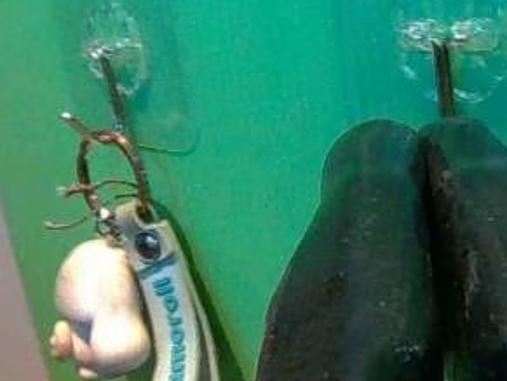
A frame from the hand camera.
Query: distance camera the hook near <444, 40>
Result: The depth is 0.113 metres.
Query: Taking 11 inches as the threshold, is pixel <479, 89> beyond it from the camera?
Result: no
